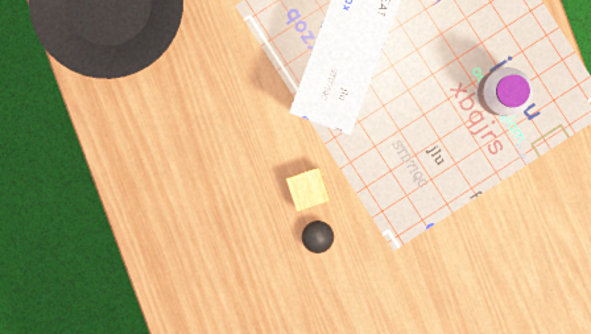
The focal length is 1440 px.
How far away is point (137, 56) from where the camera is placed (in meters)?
1.427

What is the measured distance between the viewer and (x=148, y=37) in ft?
4.687

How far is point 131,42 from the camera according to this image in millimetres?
1433

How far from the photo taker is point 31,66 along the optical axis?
2.379 metres

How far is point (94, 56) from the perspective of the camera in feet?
4.693

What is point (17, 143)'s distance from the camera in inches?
93.87

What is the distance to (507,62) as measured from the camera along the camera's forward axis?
1.427 meters
